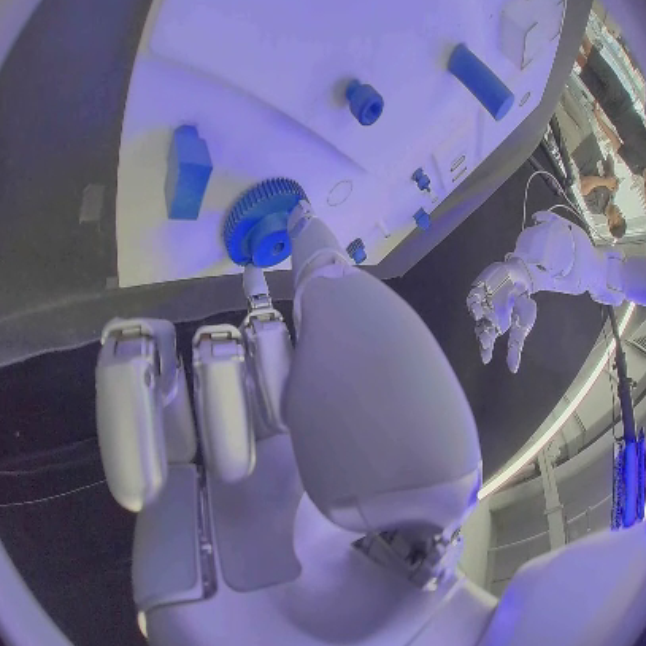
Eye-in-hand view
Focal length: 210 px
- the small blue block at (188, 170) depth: 53 mm.
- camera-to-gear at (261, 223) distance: 114 mm.
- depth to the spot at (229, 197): 103 mm.
